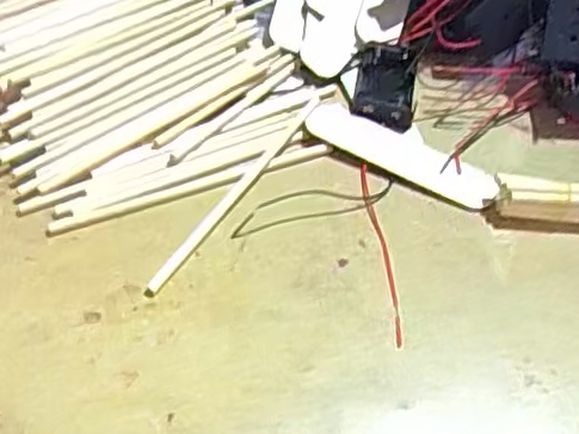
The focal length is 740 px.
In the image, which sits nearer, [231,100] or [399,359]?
[399,359]

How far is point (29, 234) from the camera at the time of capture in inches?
13.47

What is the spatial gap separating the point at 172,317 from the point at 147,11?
8.07 inches

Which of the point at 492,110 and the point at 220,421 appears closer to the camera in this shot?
the point at 220,421

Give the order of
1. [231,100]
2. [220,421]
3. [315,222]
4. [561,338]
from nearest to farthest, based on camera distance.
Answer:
[220,421] < [561,338] < [315,222] < [231,100]

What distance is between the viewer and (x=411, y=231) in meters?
0.357

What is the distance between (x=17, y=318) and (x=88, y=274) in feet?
0.117

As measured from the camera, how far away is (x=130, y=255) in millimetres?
335

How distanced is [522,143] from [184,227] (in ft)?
0.630

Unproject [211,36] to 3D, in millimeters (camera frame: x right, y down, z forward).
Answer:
(-46, -107, 435)

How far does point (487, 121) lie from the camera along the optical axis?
1.364ft

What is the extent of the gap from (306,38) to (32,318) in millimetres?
224

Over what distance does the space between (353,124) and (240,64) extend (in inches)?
3.07

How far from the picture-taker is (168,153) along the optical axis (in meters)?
0.374

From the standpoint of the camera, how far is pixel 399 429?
28.6 cm

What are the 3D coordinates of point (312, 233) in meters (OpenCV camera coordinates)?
(0.011, 0.008, 0.354)

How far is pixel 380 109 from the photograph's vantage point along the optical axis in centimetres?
40.4

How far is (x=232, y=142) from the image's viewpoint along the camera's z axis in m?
0.389

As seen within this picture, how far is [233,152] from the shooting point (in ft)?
1.264

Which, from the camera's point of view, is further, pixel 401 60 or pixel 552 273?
pixel 401 60

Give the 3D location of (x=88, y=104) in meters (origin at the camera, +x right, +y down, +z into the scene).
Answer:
(-0.106, -0.060, 0.389)

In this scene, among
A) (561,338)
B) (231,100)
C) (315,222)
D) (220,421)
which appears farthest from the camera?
(231,100)

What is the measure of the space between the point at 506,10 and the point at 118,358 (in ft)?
0.944
